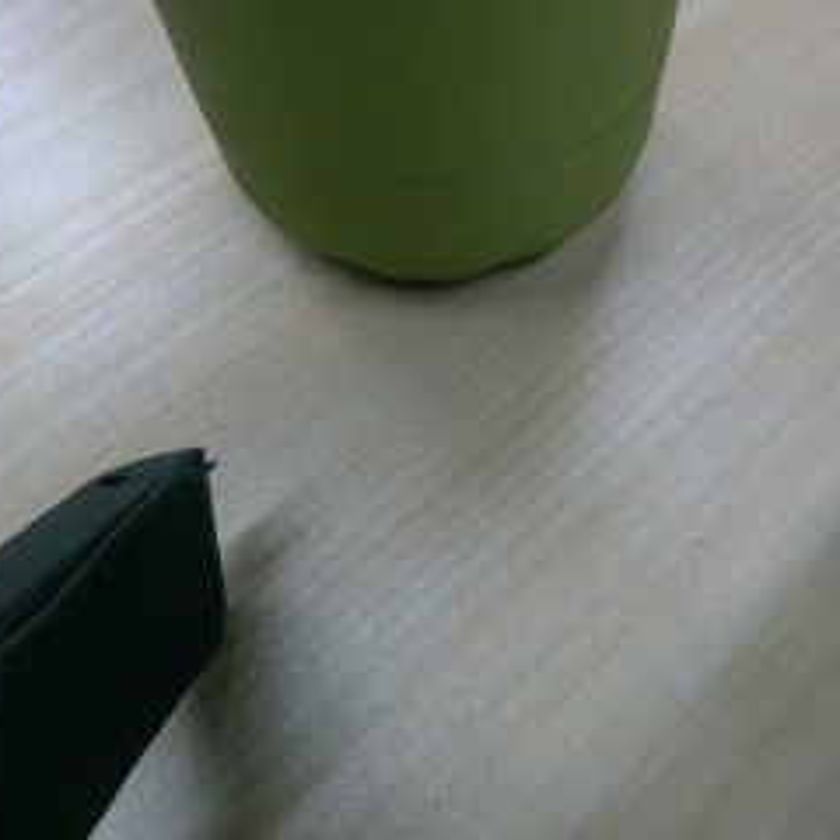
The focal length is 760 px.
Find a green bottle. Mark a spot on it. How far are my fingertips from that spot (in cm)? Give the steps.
Where the fingertips would meet: pixel (586, 470), depth ≈ 11.4 cm
Green bottle: pixel (432, 124), depth ≈ 8.9 cm
Ahead = object depth - fingertip depth = 8.9 - 11.4 = -2.5 cm
Right of the fingertips ≈ -2.0 cm
Down from the fingertips ≈ -4.2 cm
Straight-line distance = √(ahead² + right² + down²) = √((-2.5)² + (-2.0)² + (-4.2)²) = 5.3 cm
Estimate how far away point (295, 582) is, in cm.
9.9
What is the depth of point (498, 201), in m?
0.103
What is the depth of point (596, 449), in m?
0.108
